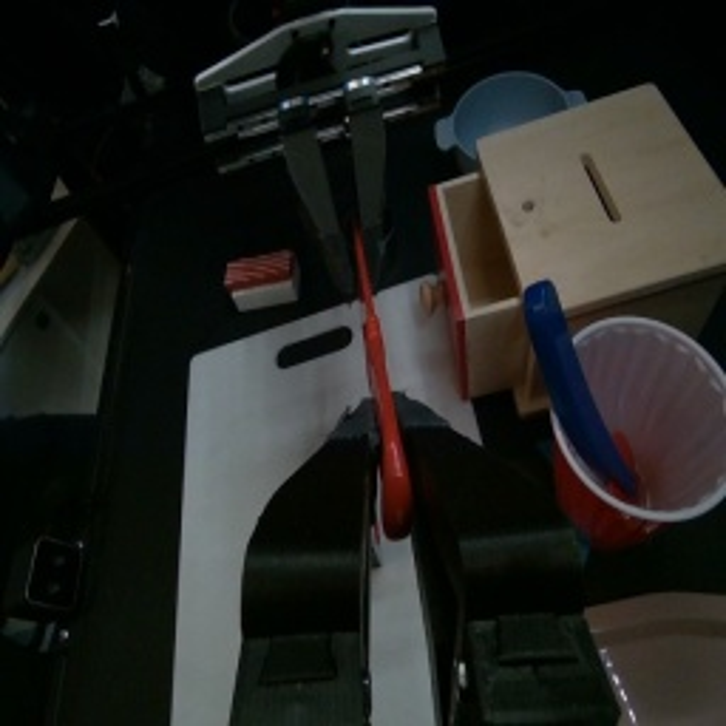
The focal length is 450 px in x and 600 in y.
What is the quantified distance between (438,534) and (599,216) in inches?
11.46

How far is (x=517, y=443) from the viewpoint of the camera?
372 millimetres

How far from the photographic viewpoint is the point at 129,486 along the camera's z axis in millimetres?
425

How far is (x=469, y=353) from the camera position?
0.345m

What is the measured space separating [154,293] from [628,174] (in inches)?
19.46

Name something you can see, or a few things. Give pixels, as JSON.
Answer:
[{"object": "knife", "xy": [370, 355]}]

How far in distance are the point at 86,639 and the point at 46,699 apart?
1.56 inches

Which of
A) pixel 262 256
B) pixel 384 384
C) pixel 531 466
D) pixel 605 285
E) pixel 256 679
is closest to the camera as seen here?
pixel 256 679

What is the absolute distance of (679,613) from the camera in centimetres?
28.8

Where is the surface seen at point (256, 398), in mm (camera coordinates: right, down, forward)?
(-108, 25, 438)

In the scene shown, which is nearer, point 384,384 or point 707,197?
point 384,384

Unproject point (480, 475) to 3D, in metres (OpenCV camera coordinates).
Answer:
(0.022, 0.016, 0.086)

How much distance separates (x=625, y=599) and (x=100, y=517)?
0.448m

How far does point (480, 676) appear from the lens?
0.067 m

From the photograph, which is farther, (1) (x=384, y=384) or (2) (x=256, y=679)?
(1) (x=384, y=384)

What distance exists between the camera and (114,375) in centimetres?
49.0

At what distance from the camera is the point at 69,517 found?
0.427 meters

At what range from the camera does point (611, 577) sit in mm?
317
